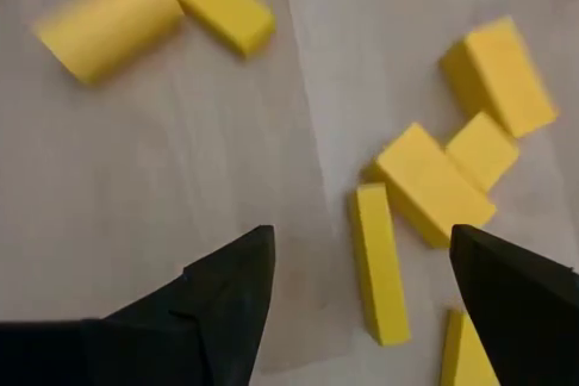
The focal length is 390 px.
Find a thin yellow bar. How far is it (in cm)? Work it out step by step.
Location: (378, 260)
Endpoints: (365, 185), (390, 345)
Apparent span = √((390 - 365)² + (345 - 185)²) = 162 px
Physical span ≈ 7.6 cm
Depth = focal length × physical span / apparent span = 390 × 7.6 / 162 = 18.3 cm
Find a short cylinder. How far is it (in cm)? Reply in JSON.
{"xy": [107, 22], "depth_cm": 17.9}
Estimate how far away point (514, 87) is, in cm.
20.1
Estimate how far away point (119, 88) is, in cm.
20.0
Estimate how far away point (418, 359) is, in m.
0.203
